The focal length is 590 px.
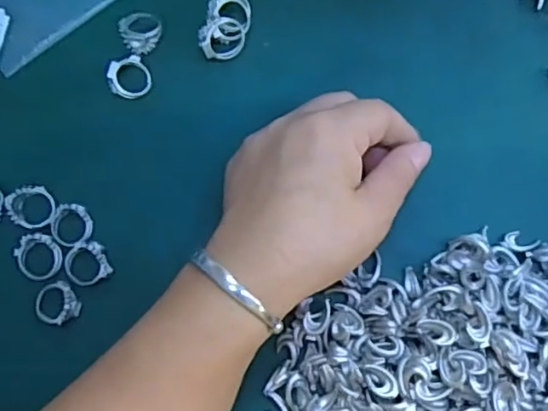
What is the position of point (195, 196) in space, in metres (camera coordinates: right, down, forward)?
(-0.041, -0.004, 0.323)

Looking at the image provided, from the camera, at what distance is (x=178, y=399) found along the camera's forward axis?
23.9cm

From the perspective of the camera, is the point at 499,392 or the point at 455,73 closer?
the point at 499,392

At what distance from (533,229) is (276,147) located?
0.150 metres

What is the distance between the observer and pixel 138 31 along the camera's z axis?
1.078ft

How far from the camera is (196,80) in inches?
12.91

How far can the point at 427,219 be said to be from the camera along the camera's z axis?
309mm

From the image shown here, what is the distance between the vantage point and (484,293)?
0.273 metres

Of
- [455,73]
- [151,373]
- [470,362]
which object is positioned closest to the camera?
[151,373]

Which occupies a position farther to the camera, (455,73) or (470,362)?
(455,73)

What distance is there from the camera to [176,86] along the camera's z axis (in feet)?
1.077

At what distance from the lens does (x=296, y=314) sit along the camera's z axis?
295 millimetres

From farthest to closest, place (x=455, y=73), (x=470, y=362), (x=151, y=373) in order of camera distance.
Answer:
(x=455, y=73)
(x=470, y=362)
(x=151, y=373)

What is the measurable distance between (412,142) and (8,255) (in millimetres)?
212

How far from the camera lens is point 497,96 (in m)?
0.318

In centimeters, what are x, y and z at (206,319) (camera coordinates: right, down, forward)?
(-2.7, 4.6, 23.8)

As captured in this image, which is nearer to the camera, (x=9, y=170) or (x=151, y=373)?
(x=151, y=373)

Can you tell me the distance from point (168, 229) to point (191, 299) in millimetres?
83

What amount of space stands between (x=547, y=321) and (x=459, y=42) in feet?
0.516

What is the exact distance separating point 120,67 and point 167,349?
0.160 m

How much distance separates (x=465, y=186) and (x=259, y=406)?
15.7 centimetres

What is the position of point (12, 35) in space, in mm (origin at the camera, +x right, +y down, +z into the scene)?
(-138, -89, 335)

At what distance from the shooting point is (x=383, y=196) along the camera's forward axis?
264mm
